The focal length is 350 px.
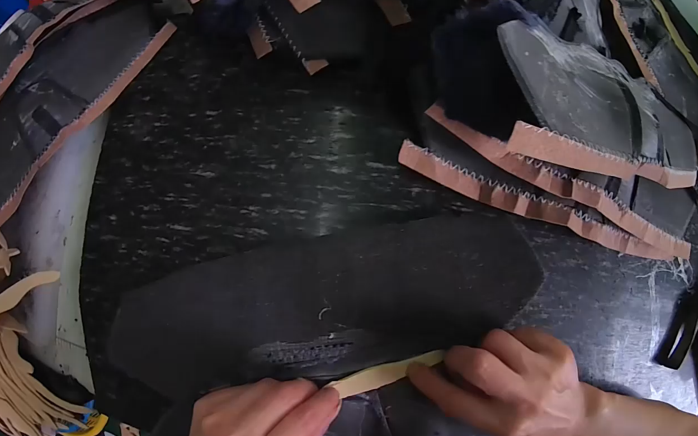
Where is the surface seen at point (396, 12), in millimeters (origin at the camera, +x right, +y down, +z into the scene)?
(36, -151, 218)

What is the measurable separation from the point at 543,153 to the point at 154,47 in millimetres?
332

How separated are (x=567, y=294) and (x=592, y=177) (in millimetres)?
96

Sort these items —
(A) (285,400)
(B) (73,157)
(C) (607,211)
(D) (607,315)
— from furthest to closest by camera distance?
(B) (73,157) > (D) (607,315) > (C) (607,211) > (A) (285,400)

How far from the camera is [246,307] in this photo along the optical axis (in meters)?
0.224

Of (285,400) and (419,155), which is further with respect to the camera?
(419,155)

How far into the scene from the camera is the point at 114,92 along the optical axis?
0.844 feet

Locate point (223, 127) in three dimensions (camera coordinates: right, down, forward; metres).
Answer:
(-0.099, -0.074, 0.256)

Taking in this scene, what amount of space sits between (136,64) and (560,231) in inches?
16.03

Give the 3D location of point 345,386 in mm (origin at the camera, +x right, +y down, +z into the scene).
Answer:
(-1, 115, 215)

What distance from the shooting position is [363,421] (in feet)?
0.718

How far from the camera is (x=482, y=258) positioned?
0.225 meters

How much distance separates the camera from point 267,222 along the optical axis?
0.245m

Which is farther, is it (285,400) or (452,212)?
(452,212)

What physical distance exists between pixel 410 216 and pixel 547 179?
105 millimetres

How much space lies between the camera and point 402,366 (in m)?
0.218

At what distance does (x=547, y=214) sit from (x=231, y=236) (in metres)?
0.235

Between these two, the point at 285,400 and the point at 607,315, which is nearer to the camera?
the point at 285,400

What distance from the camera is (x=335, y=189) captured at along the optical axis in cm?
24.8

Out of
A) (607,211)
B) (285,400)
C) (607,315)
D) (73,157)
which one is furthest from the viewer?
(73,157)

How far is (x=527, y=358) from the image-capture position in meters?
0.170

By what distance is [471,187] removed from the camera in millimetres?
242

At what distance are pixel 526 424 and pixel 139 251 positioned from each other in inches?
11.99
